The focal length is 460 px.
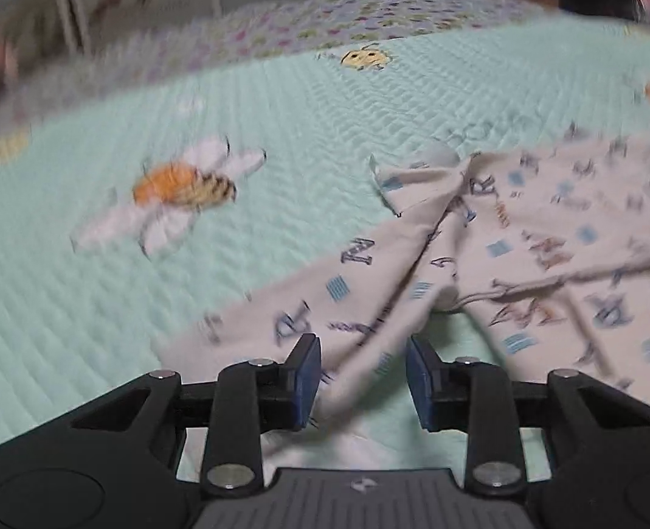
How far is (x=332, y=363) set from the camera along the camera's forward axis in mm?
198

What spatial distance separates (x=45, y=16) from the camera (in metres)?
1.681

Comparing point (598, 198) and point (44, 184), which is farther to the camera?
point (44, 184)

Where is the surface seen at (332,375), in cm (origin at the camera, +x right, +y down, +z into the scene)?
(0.3, 4.8, 19.3)

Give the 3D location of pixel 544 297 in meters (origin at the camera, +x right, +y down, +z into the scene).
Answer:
(0.112, 0.019, 0.214)

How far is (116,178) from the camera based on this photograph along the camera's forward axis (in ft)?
1.373

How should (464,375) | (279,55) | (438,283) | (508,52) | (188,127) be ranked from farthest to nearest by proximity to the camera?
(279,55) → (508,52) → (188,127) → (438,283) → (464,375)

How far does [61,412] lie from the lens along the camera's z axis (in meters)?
0.207

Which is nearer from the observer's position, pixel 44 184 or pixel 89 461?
pixel 89 461

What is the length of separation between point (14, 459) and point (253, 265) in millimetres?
228

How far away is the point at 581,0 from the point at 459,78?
1.352 meters

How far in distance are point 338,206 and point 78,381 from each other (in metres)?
0.210

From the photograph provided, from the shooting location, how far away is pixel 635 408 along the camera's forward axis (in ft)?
0.227

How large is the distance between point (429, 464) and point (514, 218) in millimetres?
167

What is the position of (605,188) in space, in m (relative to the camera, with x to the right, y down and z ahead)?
(0.208, -0.054, 0.287)

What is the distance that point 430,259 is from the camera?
0.777 ft

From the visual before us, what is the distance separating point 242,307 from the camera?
0.233 metres

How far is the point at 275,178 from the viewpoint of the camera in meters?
0.368

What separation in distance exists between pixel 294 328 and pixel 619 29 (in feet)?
3.016

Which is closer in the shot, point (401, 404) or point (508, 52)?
point (401, 404)

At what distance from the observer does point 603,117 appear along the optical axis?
395 millimetres

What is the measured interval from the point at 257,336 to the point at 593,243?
19.6cm

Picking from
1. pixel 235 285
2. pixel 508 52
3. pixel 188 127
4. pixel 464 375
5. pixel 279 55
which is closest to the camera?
pixel 464 375
